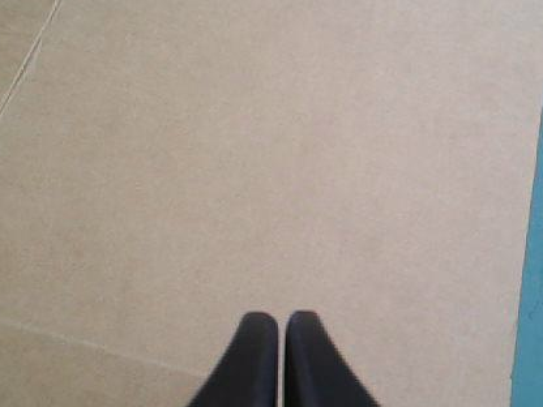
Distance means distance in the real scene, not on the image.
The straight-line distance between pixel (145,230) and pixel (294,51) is 133 mm.
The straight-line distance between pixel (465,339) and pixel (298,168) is 115 mm.
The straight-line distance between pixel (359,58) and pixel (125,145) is 139 mm.
